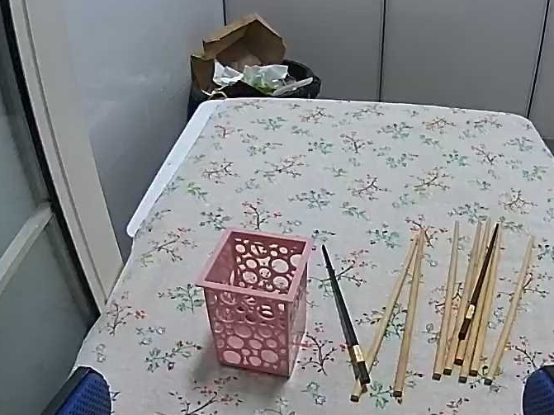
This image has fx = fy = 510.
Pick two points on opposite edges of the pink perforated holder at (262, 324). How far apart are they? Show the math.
Actual span ≈ 11.9 cm
Edges: (242, 368), (260, 233)
Apparent span = √((260 − 242)² + (368 − 233)²) = 136 px
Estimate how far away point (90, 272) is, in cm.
48.4
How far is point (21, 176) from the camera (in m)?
0.38
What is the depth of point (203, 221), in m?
0.60
